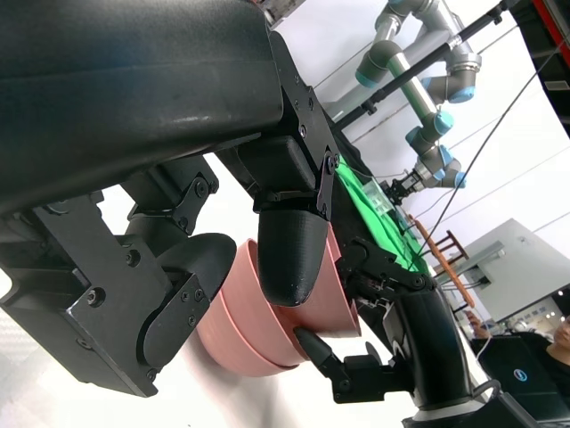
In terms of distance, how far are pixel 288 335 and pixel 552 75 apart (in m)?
3.890

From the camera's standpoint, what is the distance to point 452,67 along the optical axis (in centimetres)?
168.6

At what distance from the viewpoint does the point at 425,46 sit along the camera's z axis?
163.3 centimetres

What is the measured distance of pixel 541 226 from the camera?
2064 mm

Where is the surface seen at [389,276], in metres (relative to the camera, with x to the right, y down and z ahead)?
(0.071, 0.045, 0.253)

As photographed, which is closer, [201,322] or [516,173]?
[201,322]

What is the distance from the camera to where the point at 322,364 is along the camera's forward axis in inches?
9.70

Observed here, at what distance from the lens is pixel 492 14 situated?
83.8cm

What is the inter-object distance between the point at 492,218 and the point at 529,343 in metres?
0.813

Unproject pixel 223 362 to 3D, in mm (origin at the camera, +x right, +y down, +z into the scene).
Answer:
(-53, 118, 279)

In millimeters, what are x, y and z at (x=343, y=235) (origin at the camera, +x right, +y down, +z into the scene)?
(154, 63, 1022)

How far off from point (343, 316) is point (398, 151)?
5.686ft

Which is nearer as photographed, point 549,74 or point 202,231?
point 202,231

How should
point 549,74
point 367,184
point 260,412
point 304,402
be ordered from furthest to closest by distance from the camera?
point 549,74 → point 367,184 → point 304,402 → point 260,412

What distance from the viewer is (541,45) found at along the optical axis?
10.538 ft

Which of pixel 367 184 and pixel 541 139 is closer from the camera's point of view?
pixel 367 184

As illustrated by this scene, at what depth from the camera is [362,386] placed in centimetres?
23.8

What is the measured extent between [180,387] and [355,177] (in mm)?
971

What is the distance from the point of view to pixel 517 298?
1.388 m

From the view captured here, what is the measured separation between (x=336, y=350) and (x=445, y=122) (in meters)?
1.035

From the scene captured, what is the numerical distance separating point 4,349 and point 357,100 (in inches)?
66.38

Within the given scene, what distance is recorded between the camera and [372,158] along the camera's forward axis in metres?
1.885

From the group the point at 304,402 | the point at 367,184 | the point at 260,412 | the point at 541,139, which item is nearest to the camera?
the point at 260,412
